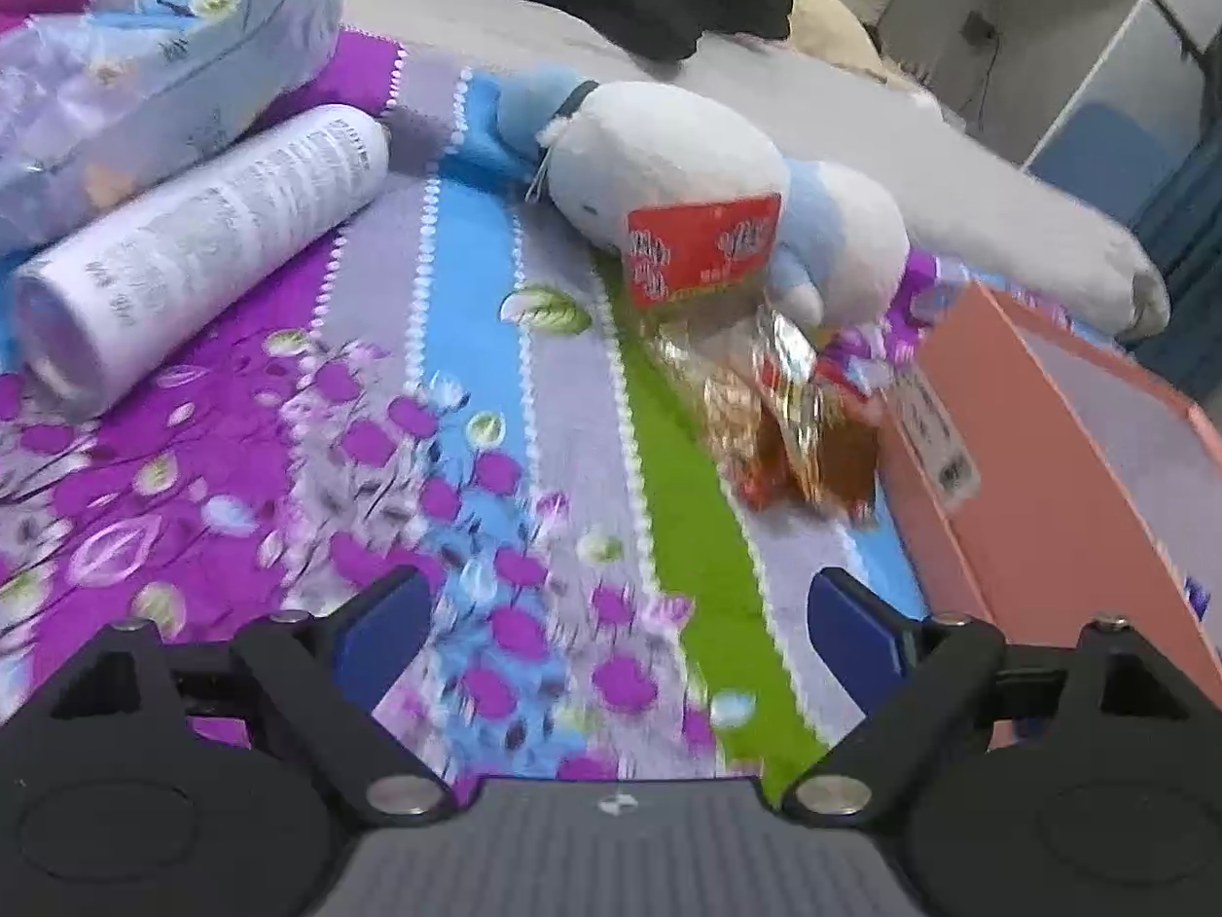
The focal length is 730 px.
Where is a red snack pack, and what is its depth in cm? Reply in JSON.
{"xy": [702, 247], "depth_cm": 35.0}
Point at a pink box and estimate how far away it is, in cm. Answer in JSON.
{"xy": [1099, 479], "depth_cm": 25.8}
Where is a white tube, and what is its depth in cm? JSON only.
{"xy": [204, 240], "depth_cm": 22.5}
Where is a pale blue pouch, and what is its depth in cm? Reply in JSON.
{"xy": [253, 51], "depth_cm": 21.7}
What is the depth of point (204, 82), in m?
0.206
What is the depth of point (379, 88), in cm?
35.5
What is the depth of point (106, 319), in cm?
18.4
